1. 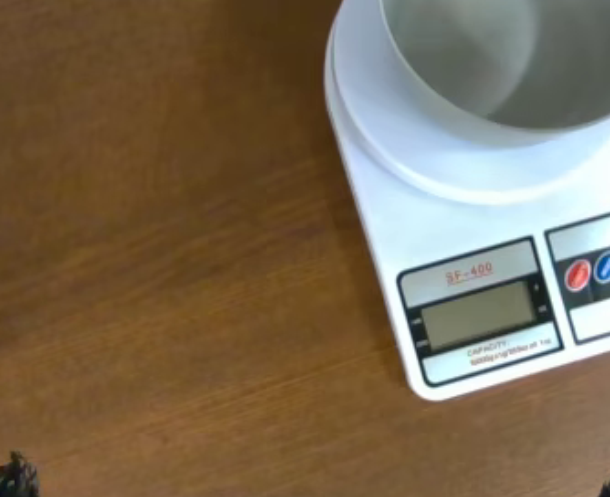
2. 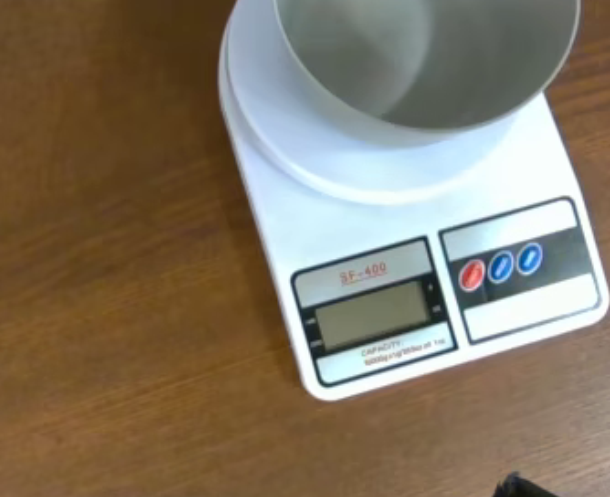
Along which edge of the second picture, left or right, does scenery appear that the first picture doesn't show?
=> right
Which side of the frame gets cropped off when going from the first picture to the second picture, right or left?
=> left
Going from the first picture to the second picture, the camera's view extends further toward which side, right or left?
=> right
